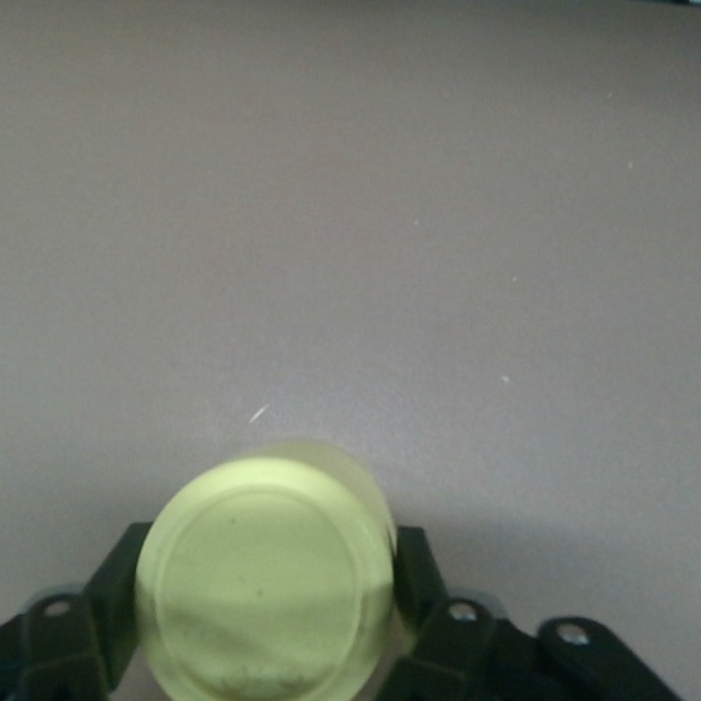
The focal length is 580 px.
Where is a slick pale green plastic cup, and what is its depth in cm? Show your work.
Pixel: (263, 570)
Edge pixels: (138, 570), (390, 570)
Size in the image = 390 - 138 = 252 px
Physical size ~ 5.5 cm
Depth = focal length * physical size / size in the image = 580 * 5.5 / 252 = 12.7 cm
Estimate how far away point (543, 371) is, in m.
0.212
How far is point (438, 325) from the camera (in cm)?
21.9
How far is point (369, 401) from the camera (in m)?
0.212
